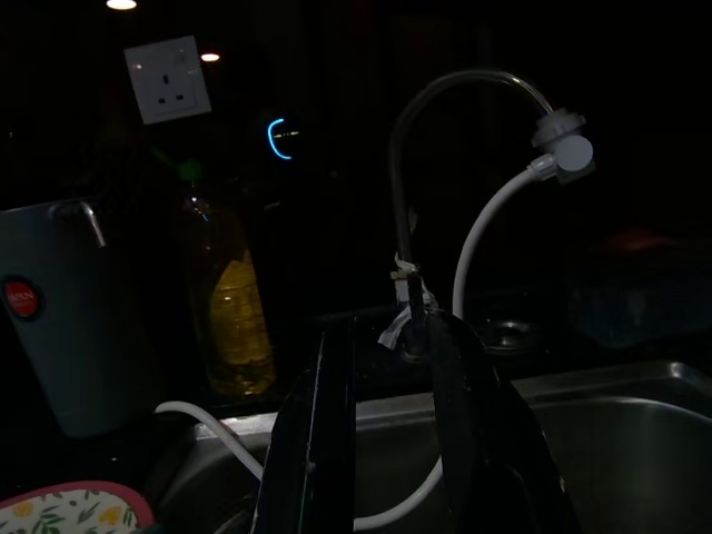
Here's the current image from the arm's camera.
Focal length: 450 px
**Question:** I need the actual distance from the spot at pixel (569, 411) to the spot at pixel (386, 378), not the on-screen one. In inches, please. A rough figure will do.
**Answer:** Approx. 7 inches.

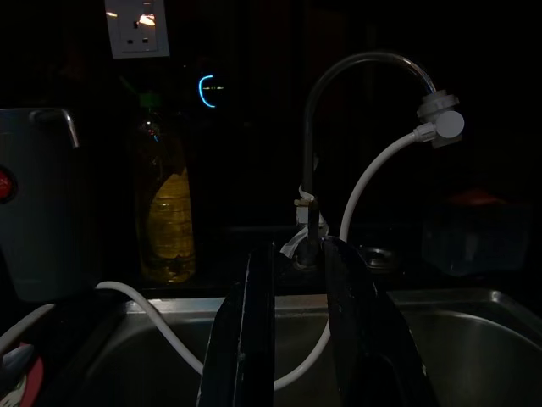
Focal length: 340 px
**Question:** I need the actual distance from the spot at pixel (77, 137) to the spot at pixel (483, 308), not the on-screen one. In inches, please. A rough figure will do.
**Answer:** Approx. 21 inches.

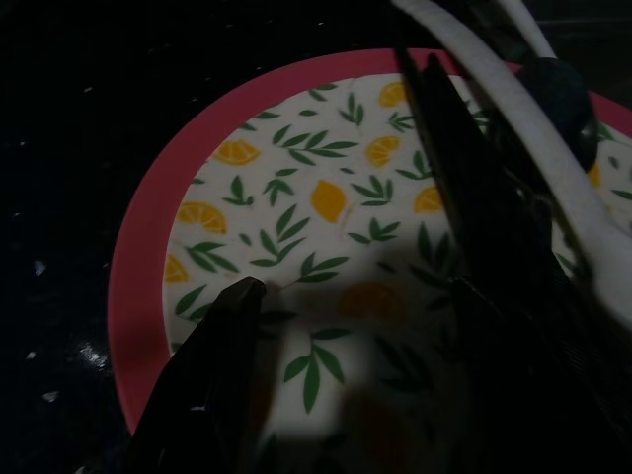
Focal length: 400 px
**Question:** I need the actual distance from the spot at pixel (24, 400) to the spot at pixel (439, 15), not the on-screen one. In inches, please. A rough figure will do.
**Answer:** Approx. 9 inches.

